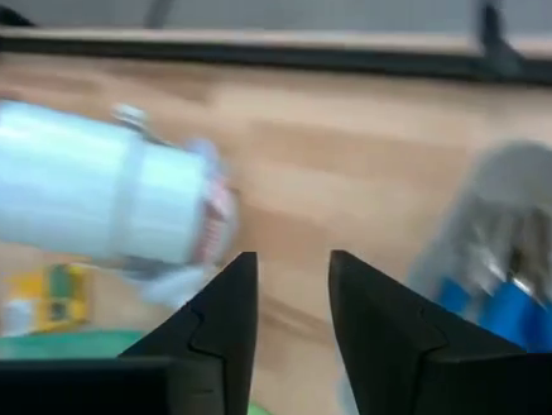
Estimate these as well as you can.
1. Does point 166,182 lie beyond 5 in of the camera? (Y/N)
Y
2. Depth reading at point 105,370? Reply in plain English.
From the viewpoint of this photo, point 105,370 is 1.3 in away.
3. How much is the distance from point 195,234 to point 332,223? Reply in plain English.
The 3D distance between point 195,234 and point 332,223 comes to 4.7 in.
